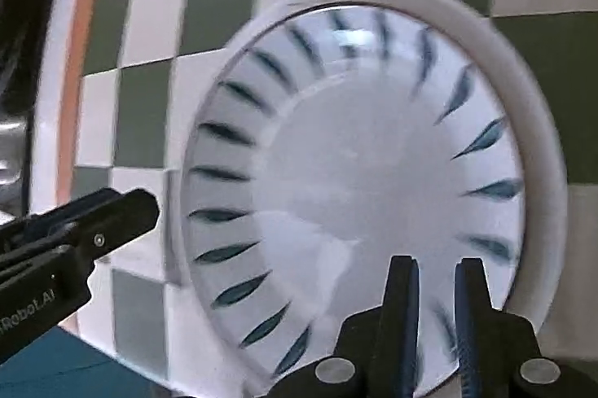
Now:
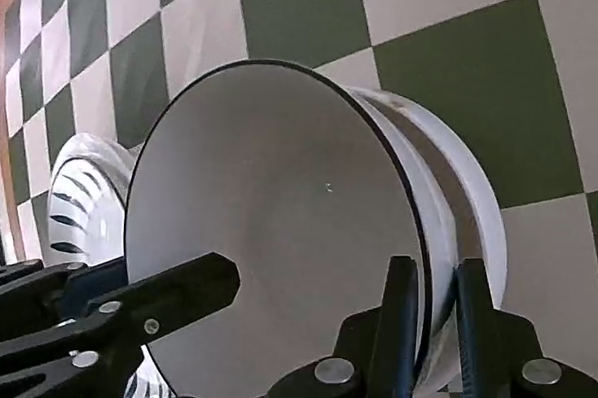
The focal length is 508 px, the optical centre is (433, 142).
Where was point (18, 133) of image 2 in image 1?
out of view
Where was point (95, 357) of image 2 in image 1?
on the gripper
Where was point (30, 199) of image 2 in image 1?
[118, 68]
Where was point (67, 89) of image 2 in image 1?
out of view
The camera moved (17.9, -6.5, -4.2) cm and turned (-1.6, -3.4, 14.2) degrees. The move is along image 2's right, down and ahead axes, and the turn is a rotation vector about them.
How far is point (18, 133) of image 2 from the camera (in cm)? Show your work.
Match in image 1: out of view, so can't triangulate
Depth by eye ≈ 40.9 cm
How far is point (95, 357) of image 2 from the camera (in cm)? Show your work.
Match in image 1: it moves with the camera, so can't triangulate
Depth by eye ≈ 8.8 cm
